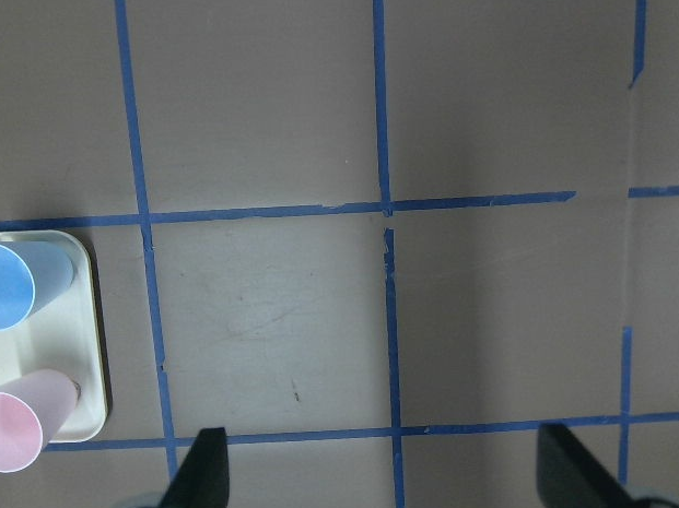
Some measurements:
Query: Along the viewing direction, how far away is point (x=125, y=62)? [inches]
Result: Around 18.9 inches.
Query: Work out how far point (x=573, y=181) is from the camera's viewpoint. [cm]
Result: Around 49.7 centimeters.
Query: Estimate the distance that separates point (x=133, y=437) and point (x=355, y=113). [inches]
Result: Around 16.1 inches.
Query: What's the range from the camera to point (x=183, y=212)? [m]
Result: Around 0.502 meters.
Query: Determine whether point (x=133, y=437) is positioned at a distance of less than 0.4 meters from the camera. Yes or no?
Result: No.
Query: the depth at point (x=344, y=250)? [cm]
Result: Around 50.8 centimeters.
